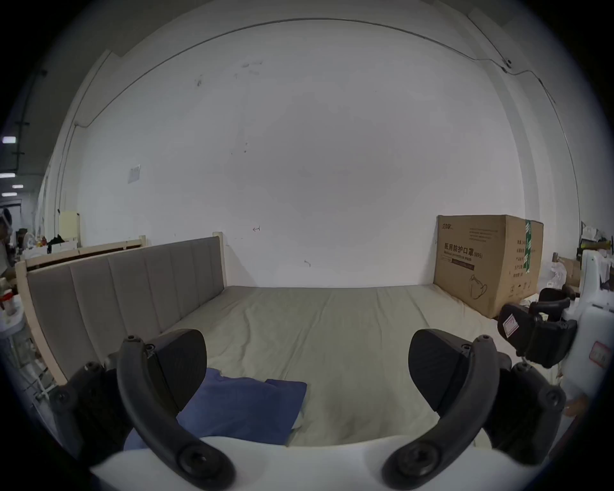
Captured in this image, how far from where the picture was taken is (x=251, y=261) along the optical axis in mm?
1176

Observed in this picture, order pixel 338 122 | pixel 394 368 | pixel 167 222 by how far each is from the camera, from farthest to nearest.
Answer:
pixel 167 222 > pixel 338 122 > pixel 394 368

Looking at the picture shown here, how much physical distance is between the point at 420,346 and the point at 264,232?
1.133 metres

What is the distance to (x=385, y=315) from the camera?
2.441 ft

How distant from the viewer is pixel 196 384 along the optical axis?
0.061 metres

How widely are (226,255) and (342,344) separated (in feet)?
3.151

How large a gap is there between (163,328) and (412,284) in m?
1.471

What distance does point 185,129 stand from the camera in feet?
3.516

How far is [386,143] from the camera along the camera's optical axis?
1.024 metres

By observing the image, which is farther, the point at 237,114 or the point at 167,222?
the point at 167,222

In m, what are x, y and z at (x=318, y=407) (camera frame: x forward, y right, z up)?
(0.313, 0.027, -0.372)

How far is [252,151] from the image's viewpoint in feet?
3.548

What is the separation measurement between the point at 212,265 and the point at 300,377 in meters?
0.841

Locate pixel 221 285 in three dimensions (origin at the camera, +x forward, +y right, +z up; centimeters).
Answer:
(110.1, -56.6, -26.1)

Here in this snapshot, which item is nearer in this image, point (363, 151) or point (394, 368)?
point (394, 368)

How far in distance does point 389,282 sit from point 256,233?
943mm

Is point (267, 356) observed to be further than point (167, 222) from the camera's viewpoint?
No

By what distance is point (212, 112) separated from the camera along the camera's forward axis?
1.046m

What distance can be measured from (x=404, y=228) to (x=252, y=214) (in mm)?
1006

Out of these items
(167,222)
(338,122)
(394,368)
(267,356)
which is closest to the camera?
(394,368)

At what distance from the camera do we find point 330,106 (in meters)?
1.007

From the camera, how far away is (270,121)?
1045 mm

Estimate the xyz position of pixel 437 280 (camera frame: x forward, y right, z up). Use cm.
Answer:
(106.5, 92.5, -23.9)
